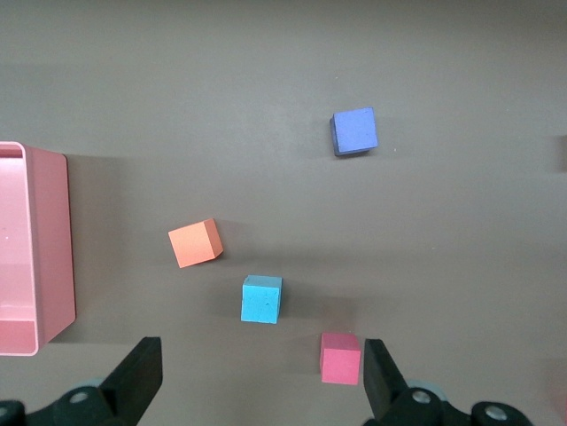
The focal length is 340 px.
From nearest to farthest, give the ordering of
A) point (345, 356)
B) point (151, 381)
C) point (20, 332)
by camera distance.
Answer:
point (151, 381), point (345, 356), point (20, 332)

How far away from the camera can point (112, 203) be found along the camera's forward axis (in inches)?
23.46

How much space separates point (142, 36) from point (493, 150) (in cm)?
60.9

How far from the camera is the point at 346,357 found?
1.781ft

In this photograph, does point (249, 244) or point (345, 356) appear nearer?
point (345, 356)

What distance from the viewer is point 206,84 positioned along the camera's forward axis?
1.858 ft

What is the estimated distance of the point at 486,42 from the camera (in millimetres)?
543

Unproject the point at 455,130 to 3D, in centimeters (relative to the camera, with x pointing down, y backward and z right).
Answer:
(-14.2, -56.0, 27.8)

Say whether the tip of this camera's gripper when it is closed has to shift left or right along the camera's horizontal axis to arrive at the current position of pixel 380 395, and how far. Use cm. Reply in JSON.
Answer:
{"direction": "right", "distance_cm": 4.5}

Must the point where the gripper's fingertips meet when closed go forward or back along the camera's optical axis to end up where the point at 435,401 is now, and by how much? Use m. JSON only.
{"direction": "back", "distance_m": 0.064}

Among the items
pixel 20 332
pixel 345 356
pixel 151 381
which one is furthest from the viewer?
pixel 20 332

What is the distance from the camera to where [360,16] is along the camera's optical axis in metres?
0.546

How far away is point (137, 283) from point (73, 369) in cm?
21.2

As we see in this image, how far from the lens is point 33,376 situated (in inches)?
25.15

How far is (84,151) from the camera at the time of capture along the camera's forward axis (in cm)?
58.7

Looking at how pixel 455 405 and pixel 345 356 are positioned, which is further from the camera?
pixel 455 405

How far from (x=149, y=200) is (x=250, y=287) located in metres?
0.235

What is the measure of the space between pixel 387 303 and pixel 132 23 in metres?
0.638

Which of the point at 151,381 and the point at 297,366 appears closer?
the point at 151,381

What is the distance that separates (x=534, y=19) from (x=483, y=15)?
7.9 cm

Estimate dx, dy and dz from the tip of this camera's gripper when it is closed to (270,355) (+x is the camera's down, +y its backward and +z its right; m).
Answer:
(0.187, -0.453, -0.018)

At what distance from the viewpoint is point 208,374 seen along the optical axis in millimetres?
625

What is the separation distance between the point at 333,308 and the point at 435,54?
0.453 m

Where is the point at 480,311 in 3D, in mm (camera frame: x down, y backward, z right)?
(166, -594, 339)

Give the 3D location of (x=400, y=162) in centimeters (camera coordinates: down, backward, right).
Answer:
(-9.0, -57.0, 19.1)

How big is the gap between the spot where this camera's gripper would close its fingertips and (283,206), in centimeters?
42.9

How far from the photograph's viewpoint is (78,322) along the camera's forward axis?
24.55 inches
